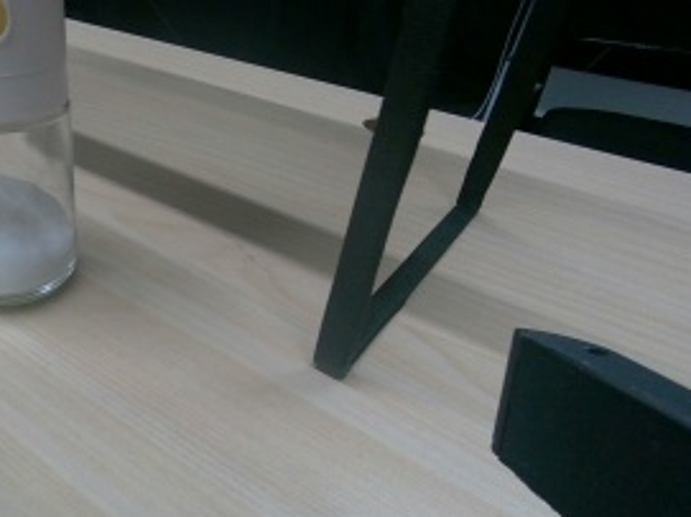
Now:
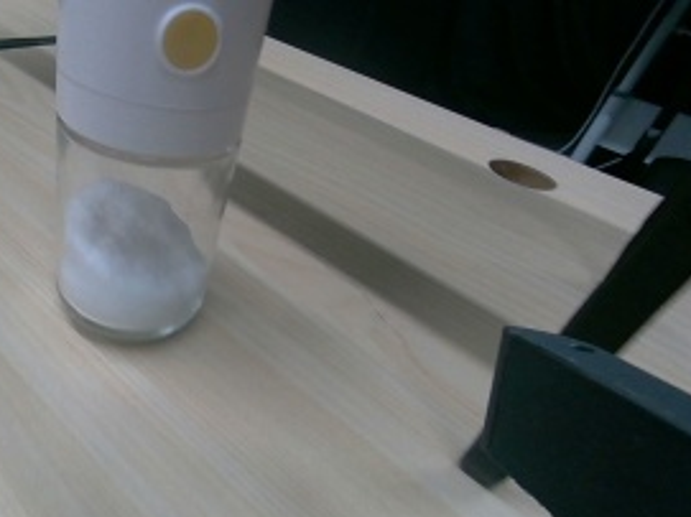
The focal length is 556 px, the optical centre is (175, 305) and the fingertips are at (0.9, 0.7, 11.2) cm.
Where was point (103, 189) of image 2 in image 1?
out of view
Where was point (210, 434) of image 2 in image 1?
[89, 371]
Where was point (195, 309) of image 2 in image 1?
[68, 269]
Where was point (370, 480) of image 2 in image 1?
[235, 388]
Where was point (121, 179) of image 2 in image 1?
out of view
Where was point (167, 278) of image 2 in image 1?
[33, 242]
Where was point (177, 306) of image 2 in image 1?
[47, 265]
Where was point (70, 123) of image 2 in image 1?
out of view
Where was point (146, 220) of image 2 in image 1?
[11, 196]
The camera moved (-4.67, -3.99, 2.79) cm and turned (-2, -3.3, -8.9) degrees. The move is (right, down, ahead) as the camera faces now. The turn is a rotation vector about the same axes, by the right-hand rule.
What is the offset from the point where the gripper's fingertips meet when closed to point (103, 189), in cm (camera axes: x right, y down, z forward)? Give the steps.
In image 1: out of view, so can't triangulate
Depth ≈ 22.9 cm
Right of the camera = (x - centre x) * depth / focal length = (103 - 175) * 22.9 / 556 = -3.0 cm
Down from the camera = (y - centre y) * depth / focal length = (189 - 305) * 22.9 / 556 = -4.8 cm
From the fingertips = (right, down, depth) - fingertips = (-3.0, -4.8, 22.9) - (0.9, 0.7, 11.2) = (-3.9, -5.5, 11.7) cm
Between the fingers? no
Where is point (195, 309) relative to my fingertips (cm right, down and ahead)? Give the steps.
In image 1: (68, 269)
Lens distortion: small
Corrected for the turn = (68, 269) rotated by (2, 3.3, 8.9) degrees = (109, 236)
Shift in x = 109 - 195 = -86 px
Pixels from centre = 109 - 175 = -66 px
Depth = (focal length * move right - pixels from centre * move ahead) / shift = (556 * (-4.67) - (-66) * 2.79) / (-86) = (-2596.52 - (-184.14)) / (-86) = -2412.38 / (-86) = 28.1 cm
Right of the camera = (x - centre x) * depth / focal length = (195 - 175) * 28.1 / 556 = 1.0 cm
Down from the camera = (y - centre y) * depth / focal length = (309 - 305) * 28.1 / 556 = 0.2 cm
From the fingertips = (right, down, depth) - fingertips = (1.0, 0.2, 28.1) - (0.9, 0.7, 11.2) = (0.1, -0.5, 16.9) cm
Between the fingers? no
